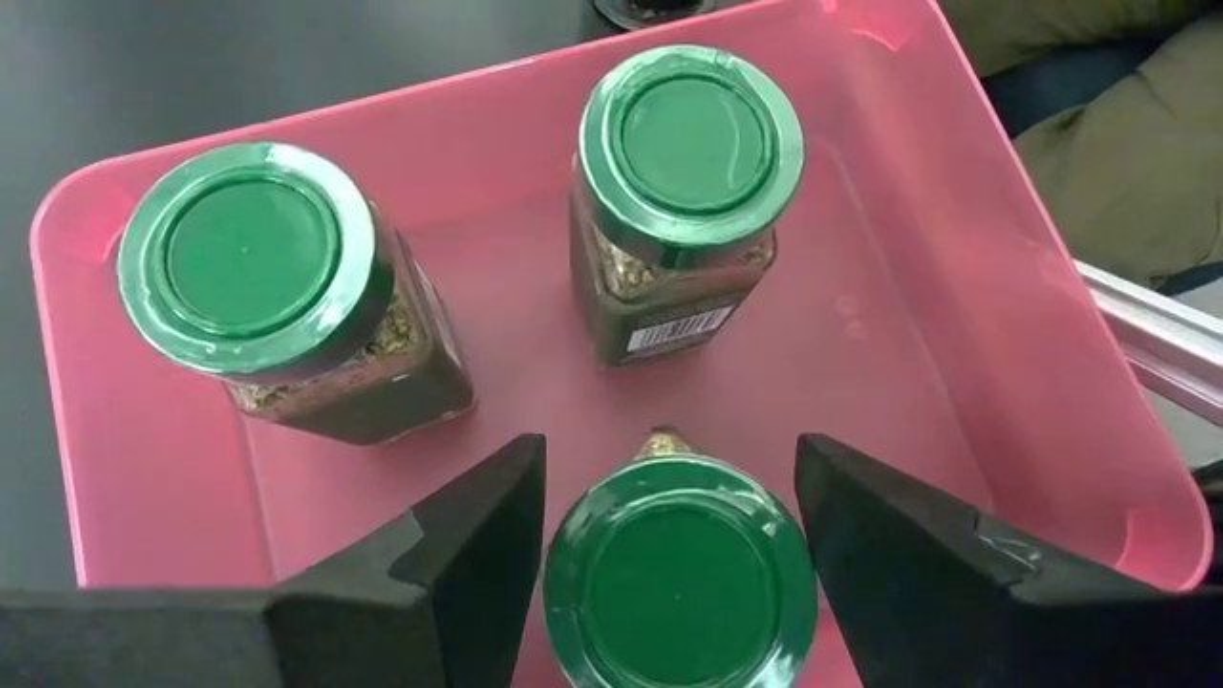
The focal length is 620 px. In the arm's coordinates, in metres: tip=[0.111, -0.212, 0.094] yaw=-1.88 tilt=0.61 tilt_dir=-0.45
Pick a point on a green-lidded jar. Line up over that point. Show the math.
Green-lidded jar: at (679, 585)
Going straight down, the gripper lands at: (674, 458)
Gap right in the picture ≈ -0.003 m
Gap up in the picture ≈ -0.020 m
Picture right, in the arm's axes = (cos(yaw), sin(yaw)) = (cos(-1.88), sin(-1.88)) = (-0.304, -0.953)
Picture up, in the arm's axes = (-sin(yaw), cos(yaw)) = (0.953, -0.304)
Move = gap right × picture right + gap up × picture up = -0.003 × (-0.304, -0.953) + (-0.020) × (0.953, -0.304) = (-0.018, 0.009) m
New position = tip + move = (0.111, -0.212) + (-0.018, 0.009) = (0.093, -0.203) m
Distance to move = √((-0.018)² + 0.009²) = 0.02012 m
Lined up already (within 0.02 m)? 0.02012 ≥ 0.02, so no
